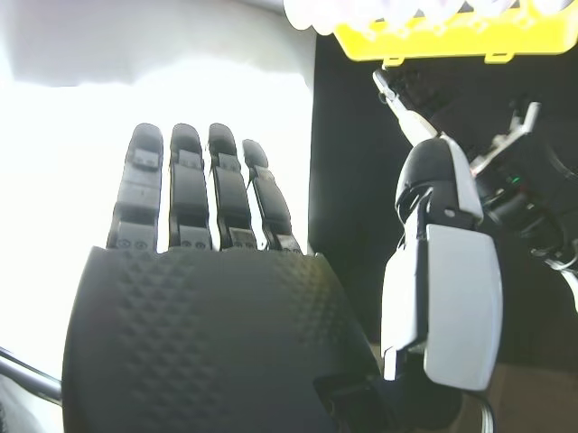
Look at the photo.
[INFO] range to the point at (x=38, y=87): 0.312 metres
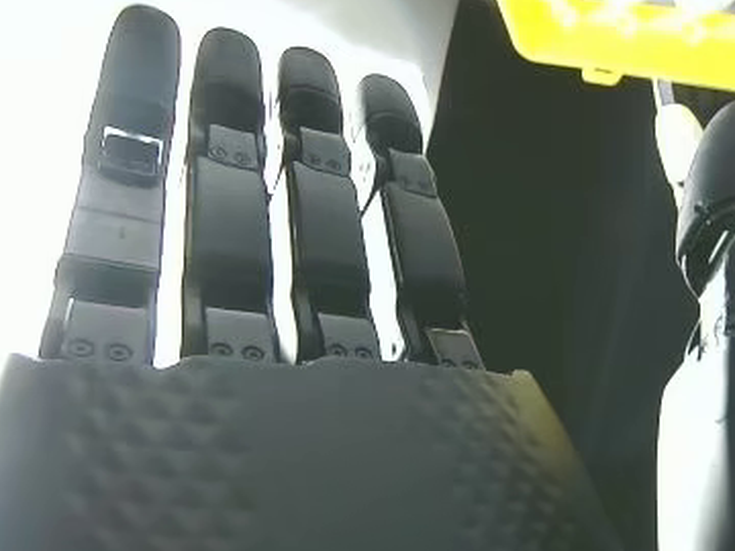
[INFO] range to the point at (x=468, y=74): 0.710 metres
